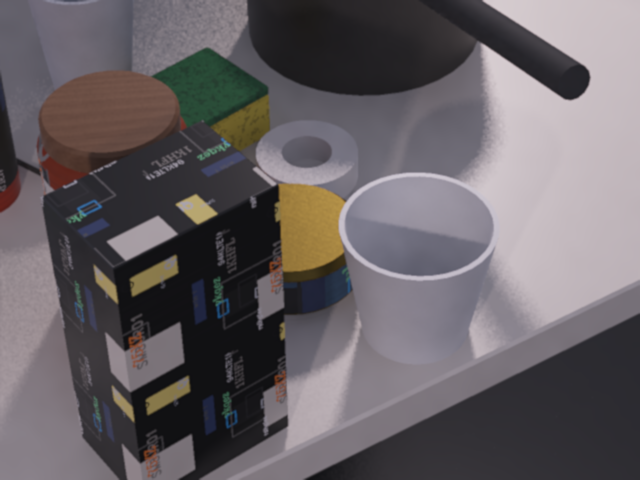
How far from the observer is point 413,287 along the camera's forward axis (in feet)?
2.72

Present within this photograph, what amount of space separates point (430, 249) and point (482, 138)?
5.89 inches

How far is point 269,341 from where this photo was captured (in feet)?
2.62

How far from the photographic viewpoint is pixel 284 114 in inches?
41.51

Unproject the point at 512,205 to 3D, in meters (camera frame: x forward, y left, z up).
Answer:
(0.984, -0.120, 0.022)

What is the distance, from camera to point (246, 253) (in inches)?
29.44

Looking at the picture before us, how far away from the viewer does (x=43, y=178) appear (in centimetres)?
83.8

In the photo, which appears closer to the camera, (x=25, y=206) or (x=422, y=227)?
(x=422, y=227)

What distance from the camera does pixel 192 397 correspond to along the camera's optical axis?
783 mm

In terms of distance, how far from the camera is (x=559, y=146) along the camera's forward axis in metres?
1.03

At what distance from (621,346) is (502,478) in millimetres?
285

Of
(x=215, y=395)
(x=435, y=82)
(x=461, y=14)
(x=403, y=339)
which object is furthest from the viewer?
(x=435, y=82)

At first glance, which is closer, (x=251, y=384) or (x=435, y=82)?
(x=251, y=384)

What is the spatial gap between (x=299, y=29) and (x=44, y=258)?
23.4 cm

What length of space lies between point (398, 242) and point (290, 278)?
0.07 meters

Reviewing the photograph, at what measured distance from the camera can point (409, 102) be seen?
106.2cm

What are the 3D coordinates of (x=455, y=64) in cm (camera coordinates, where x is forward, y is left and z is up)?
(108.5, -9.3, 12.1)
